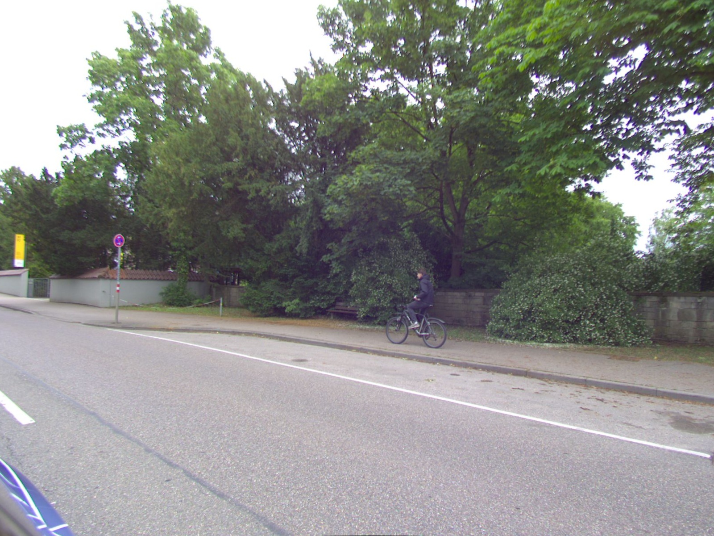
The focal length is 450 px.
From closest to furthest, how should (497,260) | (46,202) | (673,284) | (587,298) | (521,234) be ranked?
1. (587,298)
2. (673,284)
3. (521,234)
4. (497,260)
5. (46,202)

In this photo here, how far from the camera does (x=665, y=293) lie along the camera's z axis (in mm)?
11649

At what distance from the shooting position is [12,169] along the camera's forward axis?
5310 centimetres

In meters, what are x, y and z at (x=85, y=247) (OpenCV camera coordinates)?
(-15.33, -1.15, 25.87)

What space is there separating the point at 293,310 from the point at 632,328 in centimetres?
1145

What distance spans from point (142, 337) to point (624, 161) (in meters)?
13.2

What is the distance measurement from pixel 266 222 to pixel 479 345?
11.1 metres

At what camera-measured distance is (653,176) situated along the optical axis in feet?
38.0

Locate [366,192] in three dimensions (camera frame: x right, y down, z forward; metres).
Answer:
(0.29, -2.10, 12.79)

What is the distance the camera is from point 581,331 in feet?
36.1

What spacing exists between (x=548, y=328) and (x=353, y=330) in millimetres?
5980

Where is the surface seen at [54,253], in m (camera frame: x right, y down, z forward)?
(-17.73, -0.79, 26.92)

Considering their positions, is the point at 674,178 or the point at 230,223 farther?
the point at 230,223

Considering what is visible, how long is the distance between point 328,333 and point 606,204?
52.1 m

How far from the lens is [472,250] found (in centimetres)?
1759

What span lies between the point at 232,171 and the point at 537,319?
1193 cm

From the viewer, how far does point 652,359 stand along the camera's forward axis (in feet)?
29.9

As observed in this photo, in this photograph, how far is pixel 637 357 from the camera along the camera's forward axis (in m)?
9.23

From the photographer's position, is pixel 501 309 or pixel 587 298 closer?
pixel 587 298

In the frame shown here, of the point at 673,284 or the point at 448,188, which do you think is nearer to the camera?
the point at 673,284

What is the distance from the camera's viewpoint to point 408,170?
11.7 m

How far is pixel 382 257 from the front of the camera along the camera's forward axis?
15669mm

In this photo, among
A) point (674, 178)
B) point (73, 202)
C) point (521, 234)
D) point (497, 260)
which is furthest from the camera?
point (73, 202)
